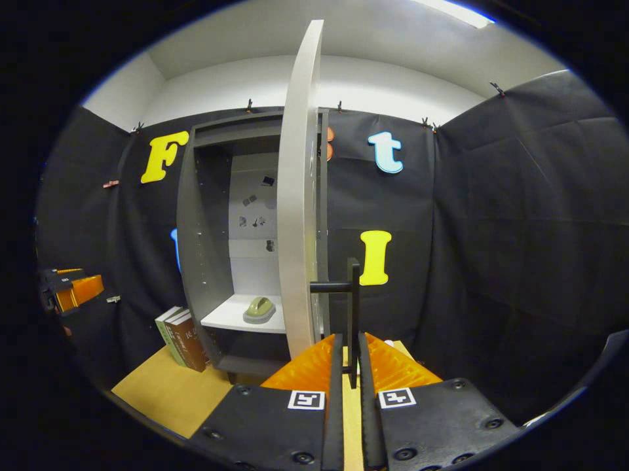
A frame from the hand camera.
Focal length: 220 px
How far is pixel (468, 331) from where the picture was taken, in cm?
70
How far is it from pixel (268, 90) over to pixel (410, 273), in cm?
139
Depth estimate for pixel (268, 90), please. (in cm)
85
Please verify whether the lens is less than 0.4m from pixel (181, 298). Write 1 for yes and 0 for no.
0
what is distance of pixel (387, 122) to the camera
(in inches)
39
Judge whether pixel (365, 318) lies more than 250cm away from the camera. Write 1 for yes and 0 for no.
0
